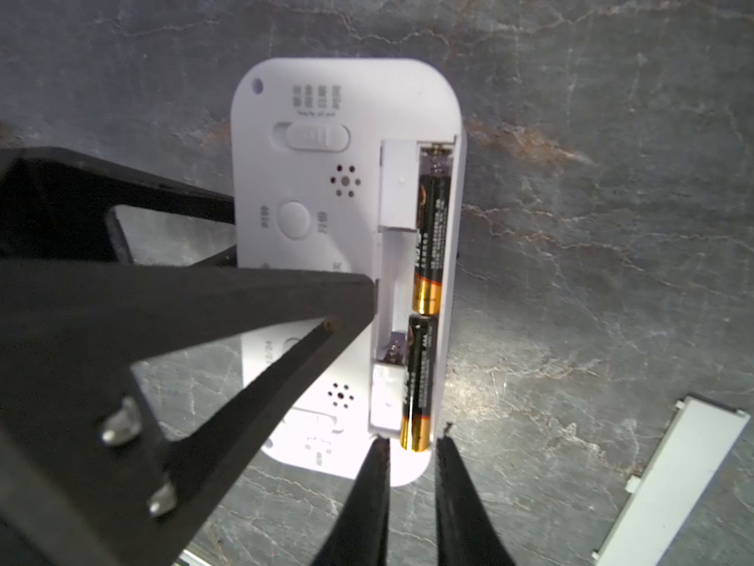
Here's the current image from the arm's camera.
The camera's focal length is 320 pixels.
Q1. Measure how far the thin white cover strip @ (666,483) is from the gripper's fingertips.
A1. 13.4 cm

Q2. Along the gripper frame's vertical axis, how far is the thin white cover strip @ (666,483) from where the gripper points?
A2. down 5.7 cm

